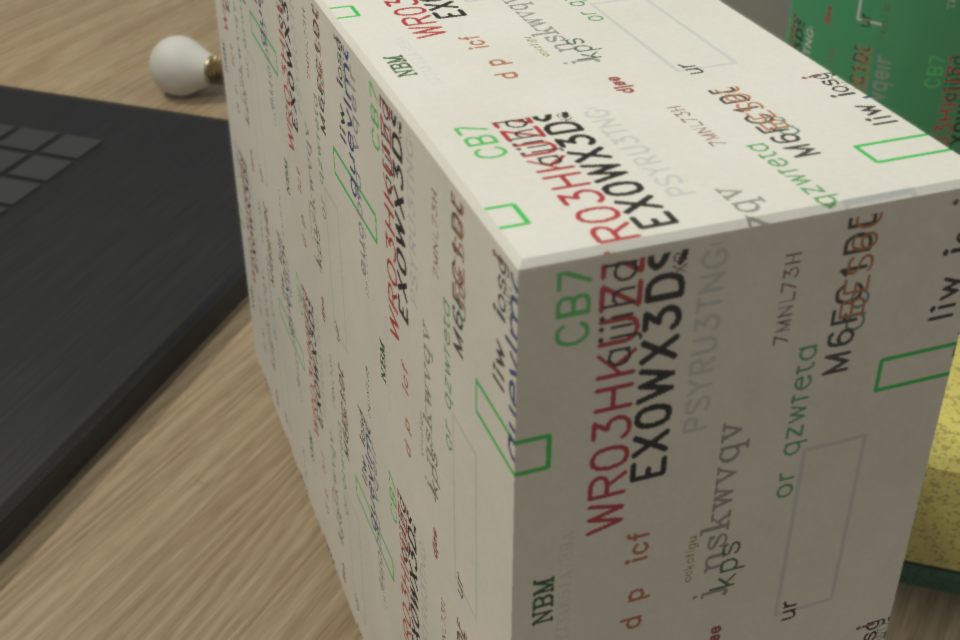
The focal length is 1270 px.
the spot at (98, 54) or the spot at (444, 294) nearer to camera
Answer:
The spot at (444, 294)
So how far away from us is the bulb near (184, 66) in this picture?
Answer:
0.526 m
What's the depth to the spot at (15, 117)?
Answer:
0.494 m
